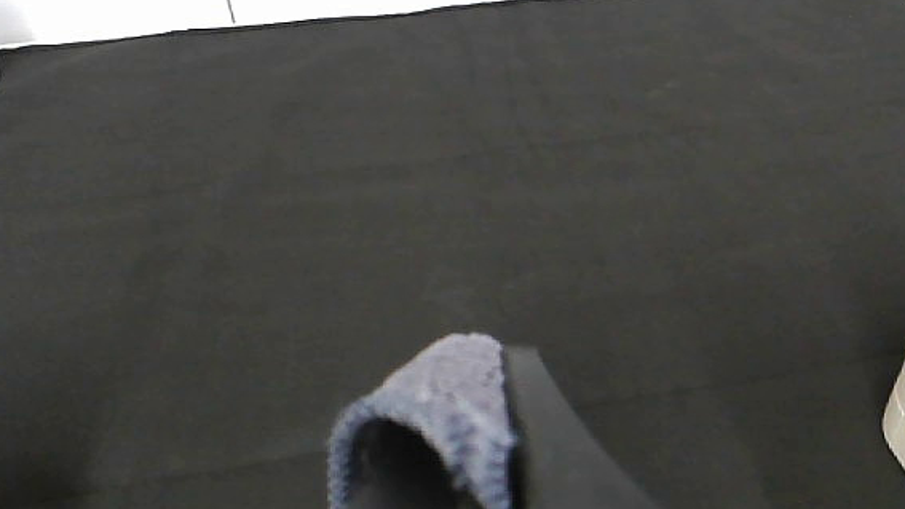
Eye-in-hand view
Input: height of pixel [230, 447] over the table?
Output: It's 0.00 meters up.
